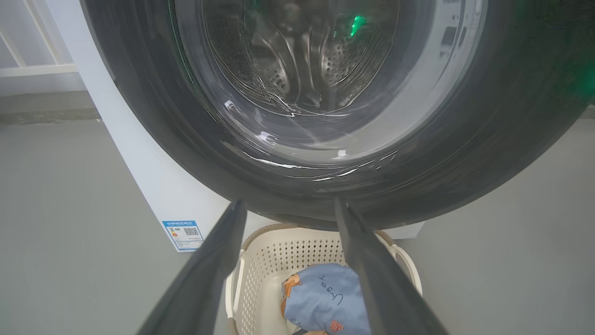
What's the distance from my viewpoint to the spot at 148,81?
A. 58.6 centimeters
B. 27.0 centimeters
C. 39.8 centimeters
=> B. 27.0 centimeters
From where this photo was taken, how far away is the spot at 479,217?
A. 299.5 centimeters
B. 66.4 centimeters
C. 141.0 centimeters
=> B. 66.4 centimeters
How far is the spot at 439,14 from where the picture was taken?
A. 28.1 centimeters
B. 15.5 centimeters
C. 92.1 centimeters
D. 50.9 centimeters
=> A. 28.1 centimeters
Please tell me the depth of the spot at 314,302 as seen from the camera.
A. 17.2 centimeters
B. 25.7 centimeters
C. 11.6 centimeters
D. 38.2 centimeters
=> D. 38.2 centimeters
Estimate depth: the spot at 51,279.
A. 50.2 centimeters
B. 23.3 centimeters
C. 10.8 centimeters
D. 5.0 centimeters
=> A. 50.2 centimeters
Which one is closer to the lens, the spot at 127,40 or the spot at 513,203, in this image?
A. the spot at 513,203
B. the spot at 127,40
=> B. the spot at 127,40
